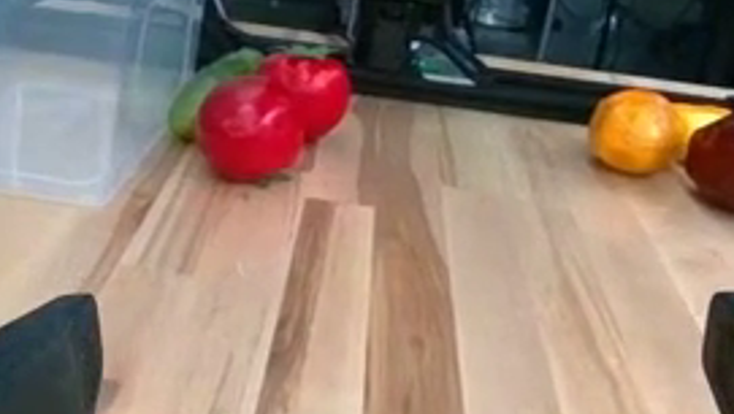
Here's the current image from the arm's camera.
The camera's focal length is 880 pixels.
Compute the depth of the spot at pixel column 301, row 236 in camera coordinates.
I'd estimate 51 cm.
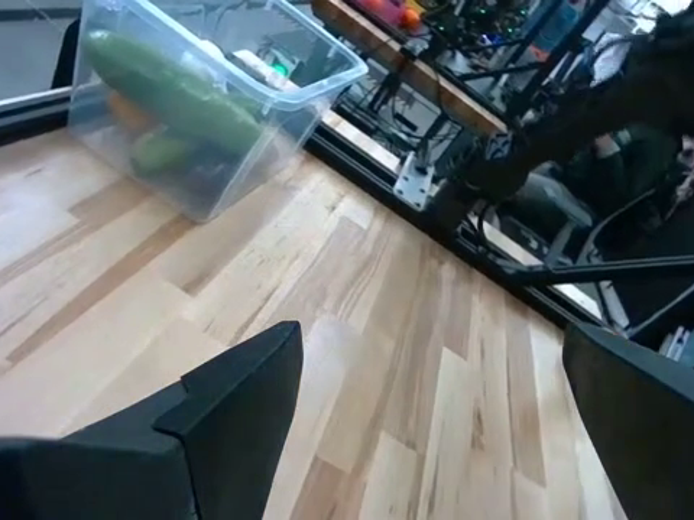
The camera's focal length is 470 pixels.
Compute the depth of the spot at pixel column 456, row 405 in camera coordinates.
I'd estimate 44 cm.
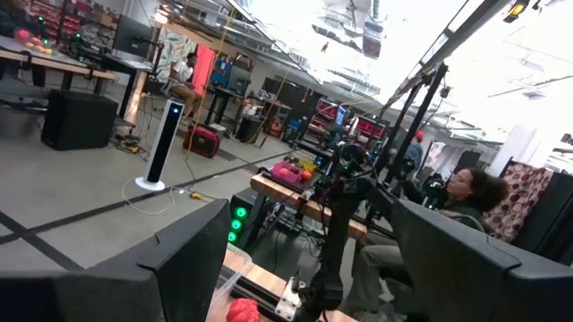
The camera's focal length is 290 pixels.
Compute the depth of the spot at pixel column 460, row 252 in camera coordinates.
I'd estimate 7 cm.
